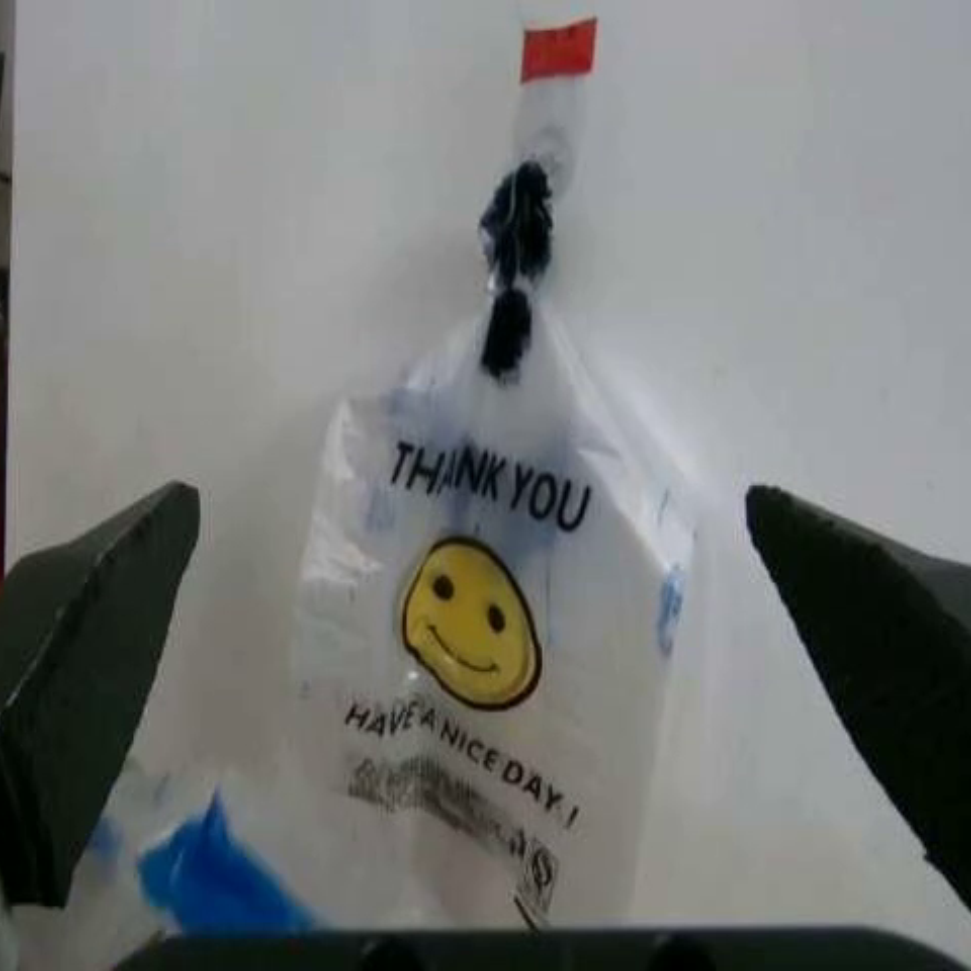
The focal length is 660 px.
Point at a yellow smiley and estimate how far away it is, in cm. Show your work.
Position in the image: (464, 618)
Endpoints: (429, 668), (516, 587)
Span in pixels = sqrt((516 - 429)^2 + (668 - 587)^2) = 119 px
Actual span: about 8.5 cm
Depth = focal length * actual span / span in pixels = 660 * 8.5 / 119 = 47.1 cm
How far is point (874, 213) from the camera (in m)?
0.332
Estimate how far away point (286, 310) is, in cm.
58.5
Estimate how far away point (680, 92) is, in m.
0.383
